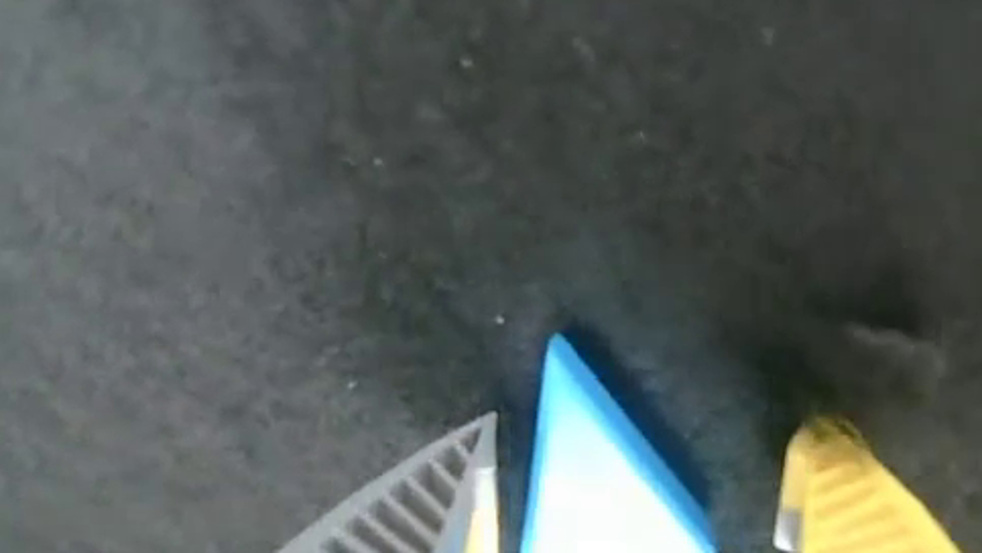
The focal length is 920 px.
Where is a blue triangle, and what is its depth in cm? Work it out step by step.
Position in the image: (598, 507)
Endpoints: (529, 503), (709, 526)
Apparent span = √((709 - 529)² + (526 - 503)²) = 181 px
True span ≈ 2.3 cm
Depth = focal length · true span / apparent span = 920 · 2.3 / 181 = 11.7 cm
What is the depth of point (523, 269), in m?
0.10
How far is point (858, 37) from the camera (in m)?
0.09
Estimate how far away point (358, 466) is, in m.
0.11
